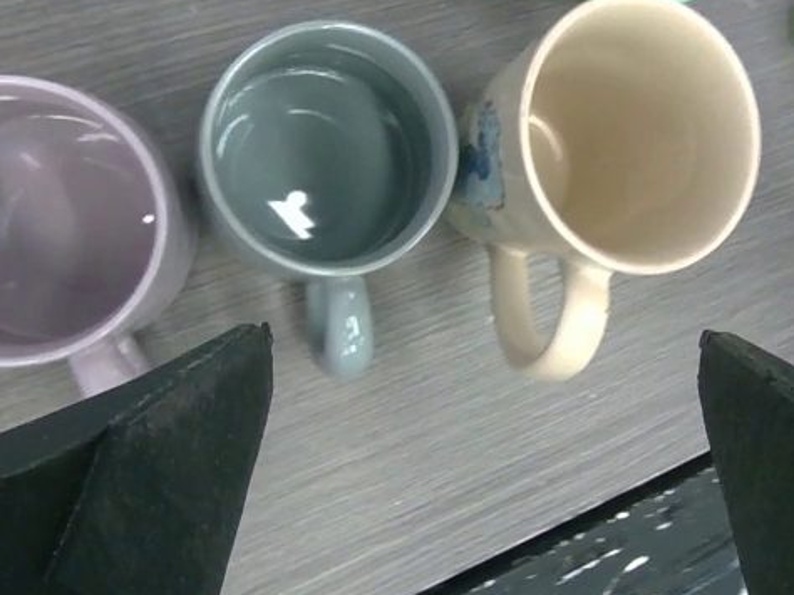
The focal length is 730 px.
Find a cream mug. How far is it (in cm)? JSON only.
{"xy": [640, 133], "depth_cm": 30.6}
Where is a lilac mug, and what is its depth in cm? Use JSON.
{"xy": [4, 217], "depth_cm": 29.1}
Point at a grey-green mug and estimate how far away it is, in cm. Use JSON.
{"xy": [325, 165], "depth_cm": 33.5}
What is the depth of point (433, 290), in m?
0.36
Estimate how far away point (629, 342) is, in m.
0.40
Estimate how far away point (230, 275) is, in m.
0.32
